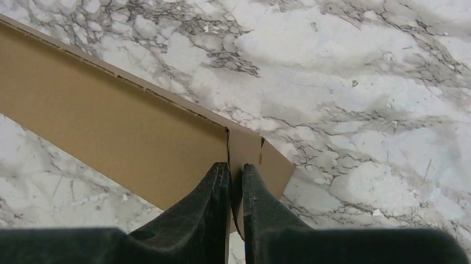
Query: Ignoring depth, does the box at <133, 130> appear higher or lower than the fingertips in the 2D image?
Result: higher
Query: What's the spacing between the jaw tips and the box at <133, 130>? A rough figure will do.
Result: 8 centimetres
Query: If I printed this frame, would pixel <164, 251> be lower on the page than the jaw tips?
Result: yes
